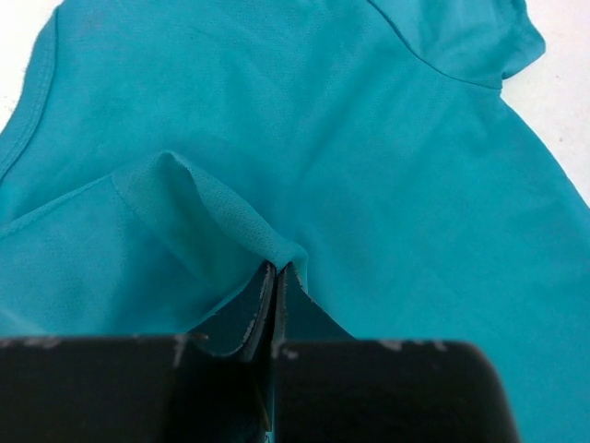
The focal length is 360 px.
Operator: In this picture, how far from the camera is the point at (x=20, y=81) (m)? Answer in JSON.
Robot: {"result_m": 0.170}
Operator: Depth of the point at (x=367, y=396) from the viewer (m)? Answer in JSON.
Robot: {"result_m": 0.030}
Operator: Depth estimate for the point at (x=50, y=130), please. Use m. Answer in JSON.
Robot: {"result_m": 0.175}
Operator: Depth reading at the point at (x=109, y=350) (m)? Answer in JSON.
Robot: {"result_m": 0.032}
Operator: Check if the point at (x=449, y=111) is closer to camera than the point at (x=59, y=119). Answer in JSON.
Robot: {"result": false}
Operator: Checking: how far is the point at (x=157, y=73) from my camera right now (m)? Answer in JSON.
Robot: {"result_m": 0.184}
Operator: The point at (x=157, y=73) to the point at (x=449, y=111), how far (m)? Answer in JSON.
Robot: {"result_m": 0.175}
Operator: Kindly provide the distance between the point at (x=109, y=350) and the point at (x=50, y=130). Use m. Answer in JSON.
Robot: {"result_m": 0.184}
